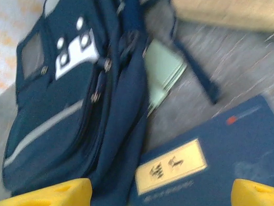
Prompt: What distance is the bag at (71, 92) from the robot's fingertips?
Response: ~24cm

